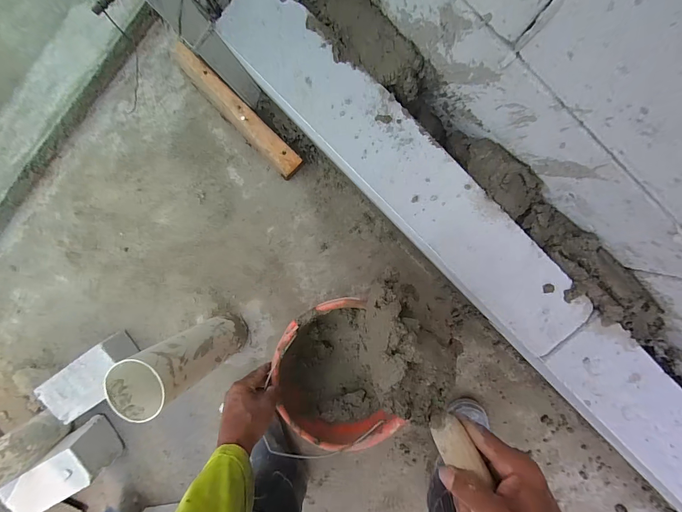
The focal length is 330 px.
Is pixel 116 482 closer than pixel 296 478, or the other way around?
pixel 296 478

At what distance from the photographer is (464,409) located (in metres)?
0.622

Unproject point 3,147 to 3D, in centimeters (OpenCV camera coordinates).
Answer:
(-67.3, -21.7, 65.0)

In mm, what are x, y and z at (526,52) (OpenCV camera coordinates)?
(151, -166, 265)

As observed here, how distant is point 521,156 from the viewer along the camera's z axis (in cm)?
39.5

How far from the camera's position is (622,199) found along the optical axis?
0.313m

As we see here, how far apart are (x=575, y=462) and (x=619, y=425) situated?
0.330m

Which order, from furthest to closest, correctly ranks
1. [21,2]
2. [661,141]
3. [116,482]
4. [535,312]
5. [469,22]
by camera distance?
[116,482] → [21,2] → [535,312] → [469,22] → [661,141]

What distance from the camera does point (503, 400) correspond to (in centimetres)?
65.6

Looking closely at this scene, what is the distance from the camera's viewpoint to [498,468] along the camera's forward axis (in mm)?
297

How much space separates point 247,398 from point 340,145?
36.2cm

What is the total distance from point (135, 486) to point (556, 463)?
947 millimetres

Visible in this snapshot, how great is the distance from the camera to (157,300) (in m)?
0.713

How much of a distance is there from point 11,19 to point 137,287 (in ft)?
1.949

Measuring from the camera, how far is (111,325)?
28.47 inches

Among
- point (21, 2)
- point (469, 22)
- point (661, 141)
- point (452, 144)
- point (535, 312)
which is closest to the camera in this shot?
point (661, 141)

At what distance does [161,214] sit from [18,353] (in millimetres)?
504

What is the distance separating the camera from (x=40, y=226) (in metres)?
0.707

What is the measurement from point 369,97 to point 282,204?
1.033 feet

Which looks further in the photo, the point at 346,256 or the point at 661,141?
the point at 346,256

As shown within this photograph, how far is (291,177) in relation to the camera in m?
0.650

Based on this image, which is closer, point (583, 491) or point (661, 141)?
point (661, 141)

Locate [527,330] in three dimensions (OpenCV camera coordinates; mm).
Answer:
(238, 94, 415)
